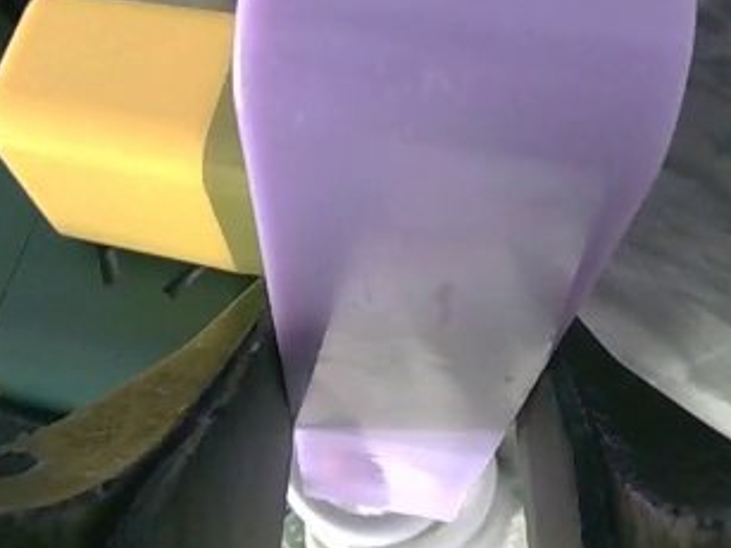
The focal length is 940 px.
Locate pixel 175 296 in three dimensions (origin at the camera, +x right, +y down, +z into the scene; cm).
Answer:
(-3.1, 0.3, 16.0)

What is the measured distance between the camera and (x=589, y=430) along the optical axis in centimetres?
8.5

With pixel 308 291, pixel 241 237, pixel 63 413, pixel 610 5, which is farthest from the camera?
pixel 63 413

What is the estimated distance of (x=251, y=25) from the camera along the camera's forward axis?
0.07 m

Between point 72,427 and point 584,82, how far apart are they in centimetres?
5.6

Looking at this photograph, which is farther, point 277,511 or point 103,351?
point 103,351

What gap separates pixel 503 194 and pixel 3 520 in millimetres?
43

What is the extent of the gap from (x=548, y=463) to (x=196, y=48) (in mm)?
81

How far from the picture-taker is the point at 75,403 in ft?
0.52

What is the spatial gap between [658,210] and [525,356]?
0.142 feet

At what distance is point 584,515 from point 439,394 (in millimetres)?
57

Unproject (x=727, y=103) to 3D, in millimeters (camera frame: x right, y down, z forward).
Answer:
(44, -21, 109)

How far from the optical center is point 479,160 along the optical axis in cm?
7.2

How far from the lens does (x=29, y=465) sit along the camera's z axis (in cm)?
7.7

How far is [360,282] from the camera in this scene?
95mm

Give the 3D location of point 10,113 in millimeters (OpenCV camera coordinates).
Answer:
(-50, -23, 134)

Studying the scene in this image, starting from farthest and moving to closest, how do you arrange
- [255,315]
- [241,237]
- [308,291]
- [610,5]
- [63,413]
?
[63,413]
[241,237]
[255,315]
[308,291]
[610,5]

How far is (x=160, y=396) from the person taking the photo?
0.10 meters

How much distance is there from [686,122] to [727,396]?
5.7 cm

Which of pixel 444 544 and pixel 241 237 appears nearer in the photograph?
pixel 241 237

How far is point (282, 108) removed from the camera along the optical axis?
0.230 ft

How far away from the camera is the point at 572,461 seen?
80 mm

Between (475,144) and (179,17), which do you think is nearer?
(475,144)
